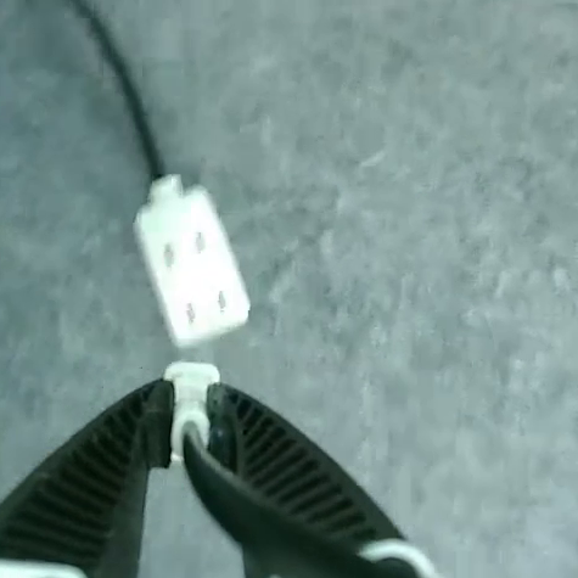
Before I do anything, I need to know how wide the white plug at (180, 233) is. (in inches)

Around 1.2 inches across.

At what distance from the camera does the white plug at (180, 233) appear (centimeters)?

Around 19.5 centimeters.

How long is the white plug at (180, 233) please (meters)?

Probably 0.062 meters.

